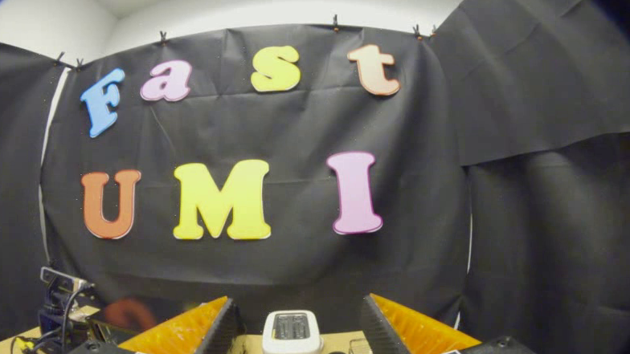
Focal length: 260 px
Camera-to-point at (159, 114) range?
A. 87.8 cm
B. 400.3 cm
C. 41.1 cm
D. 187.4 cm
A.

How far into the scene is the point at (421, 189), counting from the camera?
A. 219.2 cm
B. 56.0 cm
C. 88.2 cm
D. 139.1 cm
C.

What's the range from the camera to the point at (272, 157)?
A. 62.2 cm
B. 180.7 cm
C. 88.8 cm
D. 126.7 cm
C.

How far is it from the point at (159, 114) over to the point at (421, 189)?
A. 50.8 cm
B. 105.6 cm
B.

